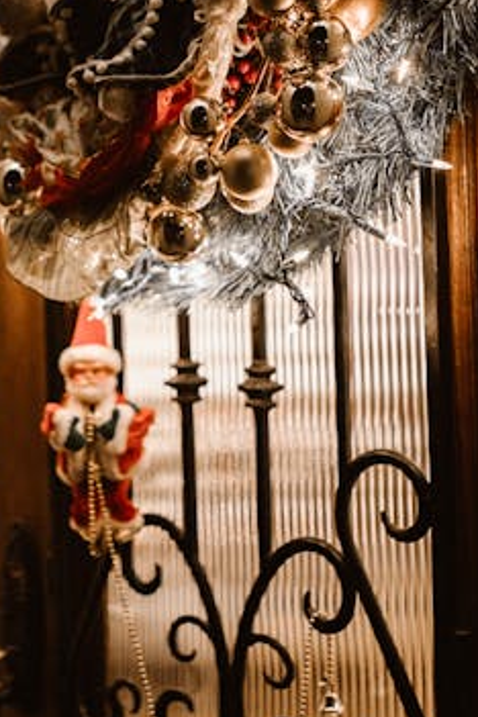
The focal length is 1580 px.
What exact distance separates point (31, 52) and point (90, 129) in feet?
0.46

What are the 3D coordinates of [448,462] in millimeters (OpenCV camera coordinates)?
(193, 95, 1501)

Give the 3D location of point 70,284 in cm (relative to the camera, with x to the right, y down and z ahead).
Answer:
(-16, -7, 152)

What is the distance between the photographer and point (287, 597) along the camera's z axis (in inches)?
66.0

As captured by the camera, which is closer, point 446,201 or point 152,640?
point 446,201

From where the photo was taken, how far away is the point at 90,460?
1.72m

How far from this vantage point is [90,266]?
1498mm

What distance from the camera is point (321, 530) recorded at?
1642 millimetres

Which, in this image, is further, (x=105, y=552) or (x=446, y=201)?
(x=105, y=552)

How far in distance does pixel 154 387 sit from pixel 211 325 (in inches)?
4.7

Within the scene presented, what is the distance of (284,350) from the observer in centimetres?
166

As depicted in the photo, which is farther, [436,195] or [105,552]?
[105,552]

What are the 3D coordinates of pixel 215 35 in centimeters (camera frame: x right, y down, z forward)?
(-2, -28, 138)

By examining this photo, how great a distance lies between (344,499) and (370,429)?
8 centimetres

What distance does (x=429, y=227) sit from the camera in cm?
149

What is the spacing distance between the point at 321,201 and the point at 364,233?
0.10m

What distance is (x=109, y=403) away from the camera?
1715mm

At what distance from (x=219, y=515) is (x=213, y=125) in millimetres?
523

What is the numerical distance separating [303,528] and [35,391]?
0.41m

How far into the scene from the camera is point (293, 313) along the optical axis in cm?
164

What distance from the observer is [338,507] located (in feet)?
5.28
